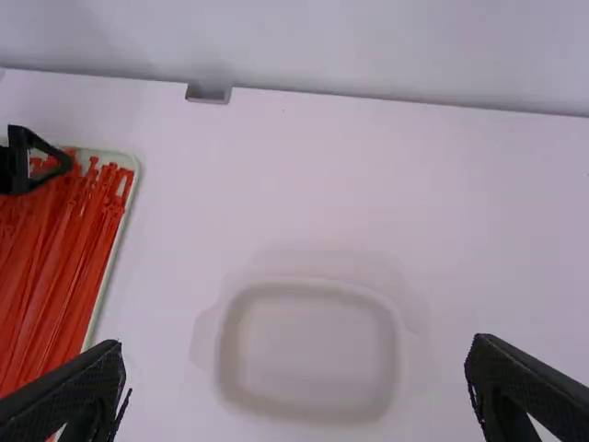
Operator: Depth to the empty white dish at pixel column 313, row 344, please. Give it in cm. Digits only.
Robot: 39.9
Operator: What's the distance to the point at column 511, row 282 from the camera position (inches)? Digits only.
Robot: 16.6
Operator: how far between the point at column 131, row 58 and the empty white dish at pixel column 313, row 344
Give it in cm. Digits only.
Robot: 46.9
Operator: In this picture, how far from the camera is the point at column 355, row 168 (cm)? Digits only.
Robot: 47.4
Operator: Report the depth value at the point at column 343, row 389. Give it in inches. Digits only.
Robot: 15.1
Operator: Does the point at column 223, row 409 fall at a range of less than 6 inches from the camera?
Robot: Nope.
